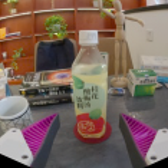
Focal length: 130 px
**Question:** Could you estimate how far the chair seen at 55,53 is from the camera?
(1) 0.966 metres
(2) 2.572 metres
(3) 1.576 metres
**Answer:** (1) 0.966 metres

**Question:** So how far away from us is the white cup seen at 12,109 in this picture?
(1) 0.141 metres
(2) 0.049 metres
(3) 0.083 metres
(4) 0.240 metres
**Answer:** (4) 0.240 metres

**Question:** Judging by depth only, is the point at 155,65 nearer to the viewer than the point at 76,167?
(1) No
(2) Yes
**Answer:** (1) No

